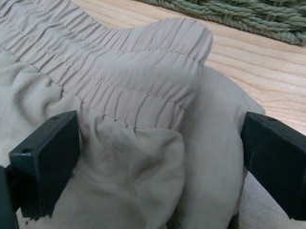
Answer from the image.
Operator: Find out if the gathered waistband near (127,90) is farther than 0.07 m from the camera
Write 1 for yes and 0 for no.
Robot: 1
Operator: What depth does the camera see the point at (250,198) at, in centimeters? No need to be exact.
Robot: 10 cm
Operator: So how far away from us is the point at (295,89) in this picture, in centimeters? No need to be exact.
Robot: 13 cm
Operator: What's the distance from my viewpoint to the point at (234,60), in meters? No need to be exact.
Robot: 0.15 m
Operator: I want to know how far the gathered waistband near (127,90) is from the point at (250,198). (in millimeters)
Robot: 76 mm
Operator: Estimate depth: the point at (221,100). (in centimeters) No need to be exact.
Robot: 10 cm
